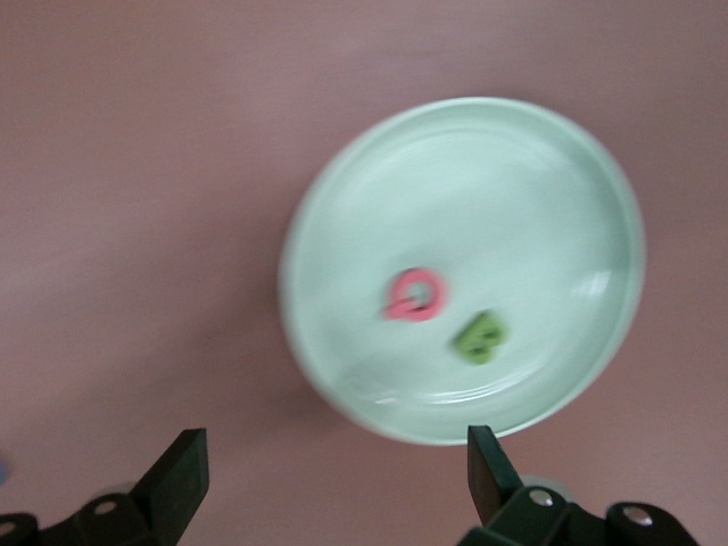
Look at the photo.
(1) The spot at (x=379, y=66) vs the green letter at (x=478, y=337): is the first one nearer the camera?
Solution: yes
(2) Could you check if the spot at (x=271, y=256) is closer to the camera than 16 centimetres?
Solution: no
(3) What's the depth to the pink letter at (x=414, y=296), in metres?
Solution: 0.261 metres
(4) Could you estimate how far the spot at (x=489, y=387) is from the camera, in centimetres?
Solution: 28.0 centimetres
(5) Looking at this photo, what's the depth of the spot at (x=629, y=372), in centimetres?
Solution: 29.4 centimetres
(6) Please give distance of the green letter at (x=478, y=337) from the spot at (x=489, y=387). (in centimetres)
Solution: 3.6 centimetres
